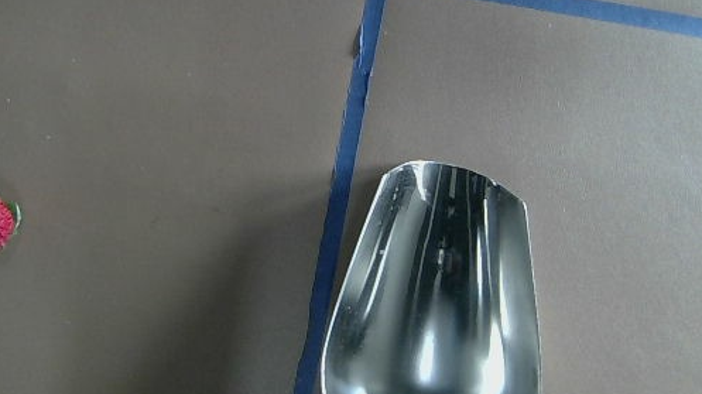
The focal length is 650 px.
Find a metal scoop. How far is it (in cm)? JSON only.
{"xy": [430, 357], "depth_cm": 30.9}
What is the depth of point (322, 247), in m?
0.339
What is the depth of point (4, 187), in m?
0.351
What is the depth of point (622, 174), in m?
0.333
